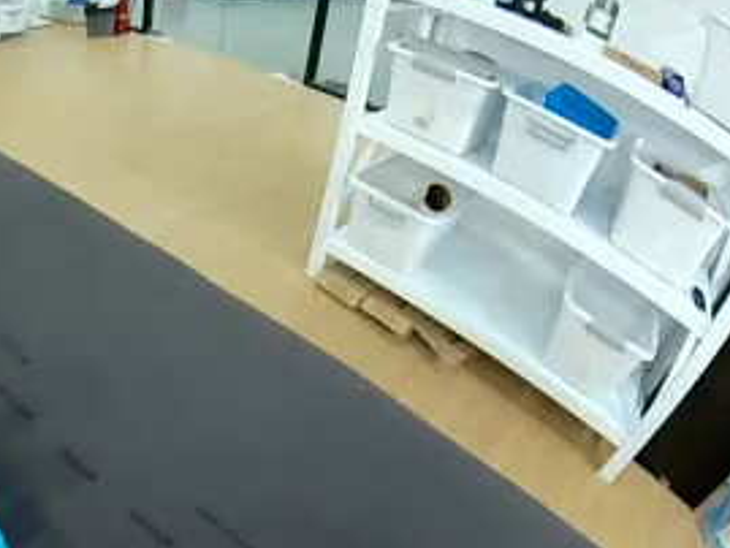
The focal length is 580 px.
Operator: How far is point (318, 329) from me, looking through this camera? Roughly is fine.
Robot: The depth is 166 cm.
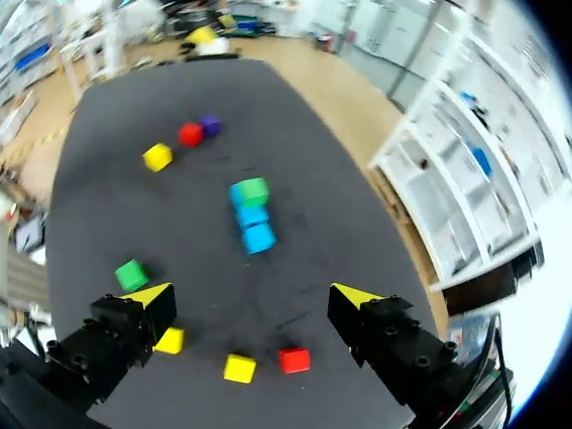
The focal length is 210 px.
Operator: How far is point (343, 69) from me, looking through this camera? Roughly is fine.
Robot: The depth is 280 cm.
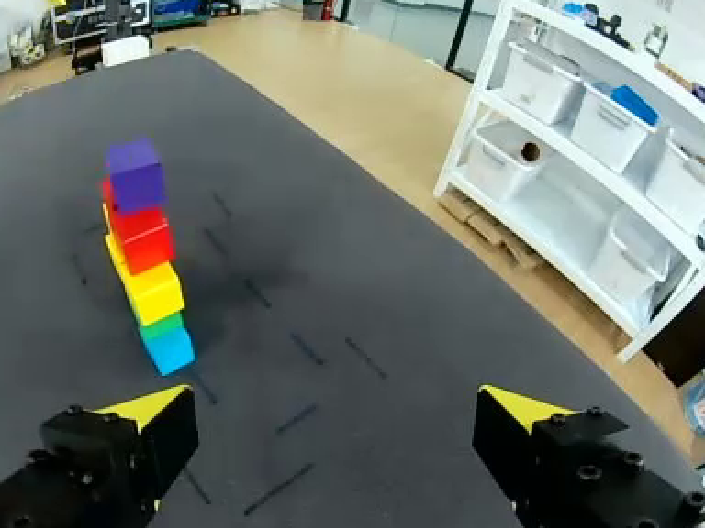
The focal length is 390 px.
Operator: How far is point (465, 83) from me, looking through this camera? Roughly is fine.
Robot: The depth is 294 cm.
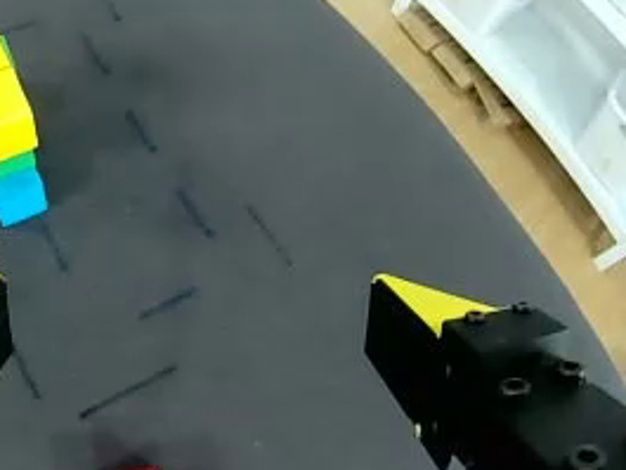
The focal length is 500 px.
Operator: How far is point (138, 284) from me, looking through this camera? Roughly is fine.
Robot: The depth is 27 cm.
